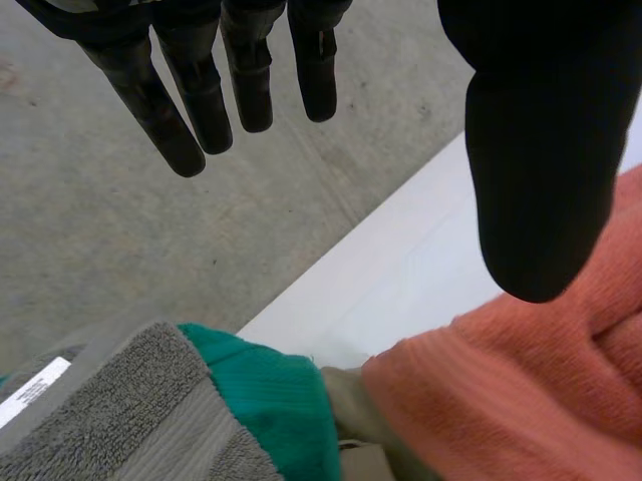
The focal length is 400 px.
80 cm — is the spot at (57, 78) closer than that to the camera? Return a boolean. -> True
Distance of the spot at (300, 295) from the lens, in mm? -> 557 mm.
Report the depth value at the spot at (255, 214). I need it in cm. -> 56.3 cm.
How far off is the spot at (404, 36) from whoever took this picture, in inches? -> 24.7 in.
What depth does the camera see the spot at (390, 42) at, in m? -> 0.620 m.
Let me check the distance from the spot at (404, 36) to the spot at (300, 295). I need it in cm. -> 44.4 cm.
